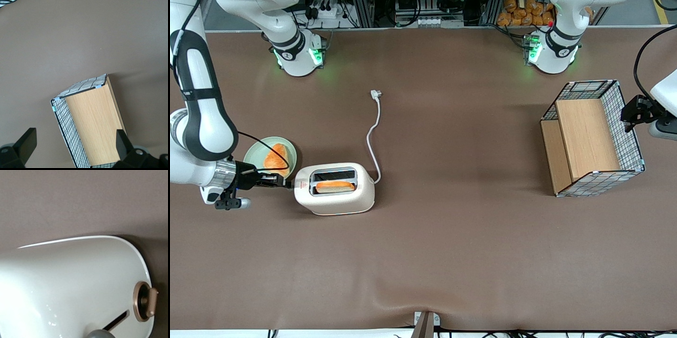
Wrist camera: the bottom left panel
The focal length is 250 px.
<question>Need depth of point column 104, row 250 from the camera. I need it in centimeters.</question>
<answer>About 23.6 centimeters from the camera.</answer>
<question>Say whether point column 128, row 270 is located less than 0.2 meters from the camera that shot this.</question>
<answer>No.</answer>
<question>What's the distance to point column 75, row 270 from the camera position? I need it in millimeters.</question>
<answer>Its depth is about 190 millimeters.</answer>
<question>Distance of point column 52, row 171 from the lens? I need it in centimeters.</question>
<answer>I'd say 33.2 centimeters.</answer>
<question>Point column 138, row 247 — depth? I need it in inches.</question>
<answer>Somewhere near 11.0 inches.</answer>
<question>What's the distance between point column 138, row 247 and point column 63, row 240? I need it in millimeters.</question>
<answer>I'd say 100 millimeters.</answer>
